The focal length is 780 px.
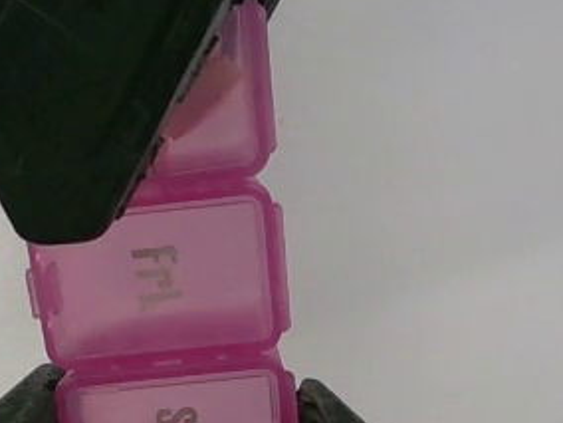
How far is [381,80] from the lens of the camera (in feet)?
1.060

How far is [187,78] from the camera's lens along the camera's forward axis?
0.289ft

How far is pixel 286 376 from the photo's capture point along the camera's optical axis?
12.4 centimetres

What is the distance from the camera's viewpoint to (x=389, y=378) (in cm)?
33.5

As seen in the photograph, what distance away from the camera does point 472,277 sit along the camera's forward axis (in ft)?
1.120

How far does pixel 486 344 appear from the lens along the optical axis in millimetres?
346

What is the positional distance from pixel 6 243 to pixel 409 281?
0.165 metres

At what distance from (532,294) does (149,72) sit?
30.0cm

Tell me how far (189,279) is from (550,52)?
0.878ft

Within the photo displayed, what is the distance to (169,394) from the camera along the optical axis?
121mm

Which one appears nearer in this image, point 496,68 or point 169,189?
point 169,189

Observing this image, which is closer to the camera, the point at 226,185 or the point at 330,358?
the point at 226,185

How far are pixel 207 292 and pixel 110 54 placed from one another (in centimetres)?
4.7

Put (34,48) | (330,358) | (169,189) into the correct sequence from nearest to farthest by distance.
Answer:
(34,48) < (169,189) < (330,358)

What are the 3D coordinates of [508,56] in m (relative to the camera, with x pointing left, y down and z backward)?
(-0.092, -0.062, -0.337)

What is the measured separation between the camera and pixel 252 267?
0.387ft

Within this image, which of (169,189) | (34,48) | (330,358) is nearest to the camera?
(34,48)

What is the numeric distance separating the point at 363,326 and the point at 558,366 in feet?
0.314

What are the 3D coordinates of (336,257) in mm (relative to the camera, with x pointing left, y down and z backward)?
(-22, 19, -323)

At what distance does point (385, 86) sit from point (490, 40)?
1.91 inches

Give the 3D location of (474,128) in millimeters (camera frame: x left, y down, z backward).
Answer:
(-79, -33, -336)

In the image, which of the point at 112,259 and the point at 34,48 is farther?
the point at 112,259

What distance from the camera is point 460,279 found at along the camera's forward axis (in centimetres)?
34.0
